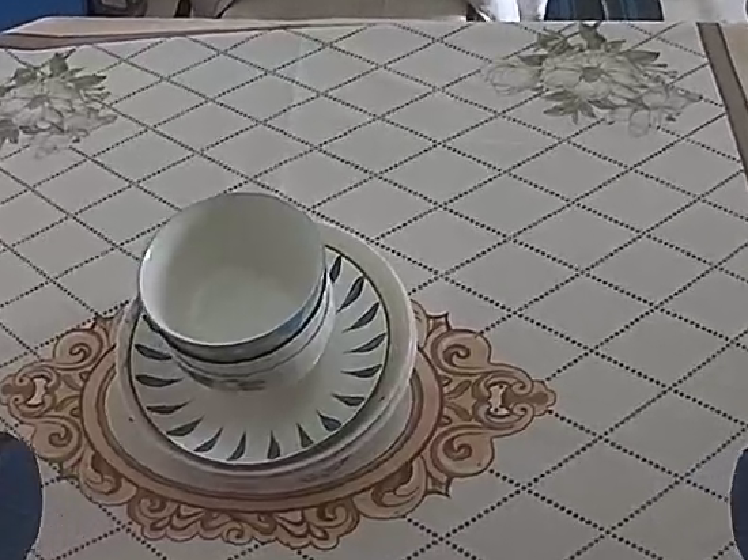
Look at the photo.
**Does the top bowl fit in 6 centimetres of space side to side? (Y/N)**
N.

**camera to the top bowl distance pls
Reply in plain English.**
Estimated at 51.4 centimetres.

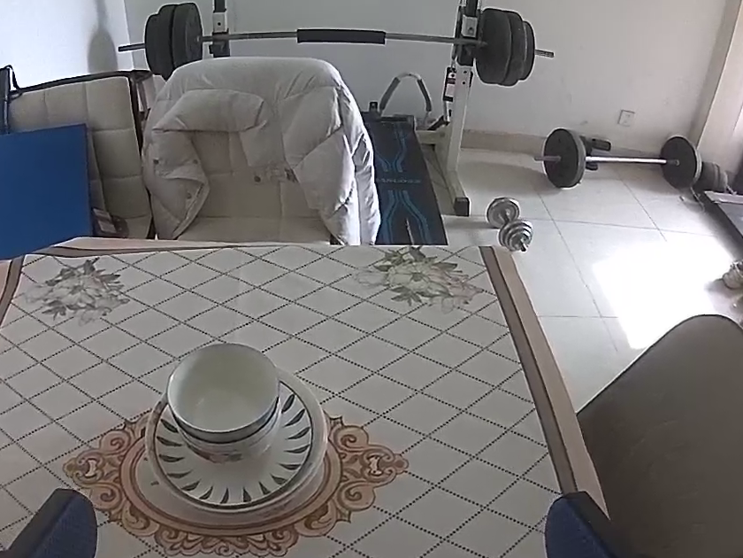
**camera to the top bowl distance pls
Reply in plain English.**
Estimated at 55.3 centimetres.

